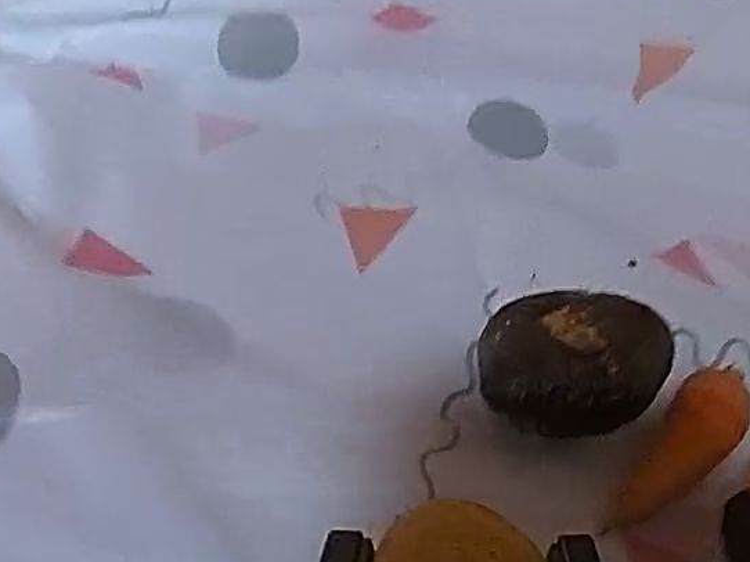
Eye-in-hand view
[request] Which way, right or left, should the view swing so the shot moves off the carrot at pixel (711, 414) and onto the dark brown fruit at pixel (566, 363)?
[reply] Left.
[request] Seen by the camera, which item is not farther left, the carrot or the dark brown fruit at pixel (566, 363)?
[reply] The carrot.
